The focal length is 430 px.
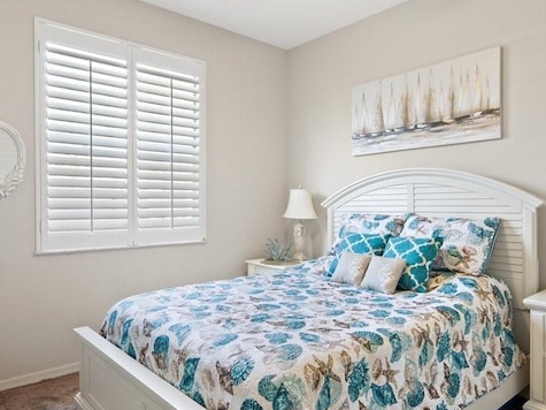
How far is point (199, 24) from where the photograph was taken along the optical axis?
148 inches

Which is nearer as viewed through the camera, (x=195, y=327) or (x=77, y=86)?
(x=195, y=327)

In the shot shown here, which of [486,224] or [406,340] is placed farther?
[486,224]

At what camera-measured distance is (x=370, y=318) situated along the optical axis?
6.52 ft

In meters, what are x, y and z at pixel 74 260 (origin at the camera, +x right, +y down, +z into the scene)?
(-1.45, 0.40, 3.10)

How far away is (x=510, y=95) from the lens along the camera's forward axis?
287 centimetres

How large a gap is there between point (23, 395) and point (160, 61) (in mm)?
2597

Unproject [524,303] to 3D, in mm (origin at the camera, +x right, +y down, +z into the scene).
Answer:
(1403, 547, 2424)

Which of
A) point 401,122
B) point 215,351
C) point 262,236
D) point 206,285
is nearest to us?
point 215,351

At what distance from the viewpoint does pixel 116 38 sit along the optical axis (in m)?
3.26

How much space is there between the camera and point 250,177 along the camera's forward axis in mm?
4187

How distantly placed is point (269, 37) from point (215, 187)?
5.15 feet

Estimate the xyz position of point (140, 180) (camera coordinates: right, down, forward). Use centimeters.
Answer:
(-106, -20, 341)

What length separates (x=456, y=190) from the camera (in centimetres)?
306

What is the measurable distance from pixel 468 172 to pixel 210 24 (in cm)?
252

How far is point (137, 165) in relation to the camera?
338 cm

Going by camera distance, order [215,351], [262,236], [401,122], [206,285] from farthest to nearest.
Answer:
[262,236]
[401,122]
[206,285]
[215,351]

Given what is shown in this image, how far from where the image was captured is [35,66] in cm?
289

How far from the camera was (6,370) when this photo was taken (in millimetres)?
2811

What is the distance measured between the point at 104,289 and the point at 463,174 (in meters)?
2.76

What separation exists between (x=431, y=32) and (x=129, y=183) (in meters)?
2.62

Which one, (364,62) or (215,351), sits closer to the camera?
(215,351)

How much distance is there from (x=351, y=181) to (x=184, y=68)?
178cm
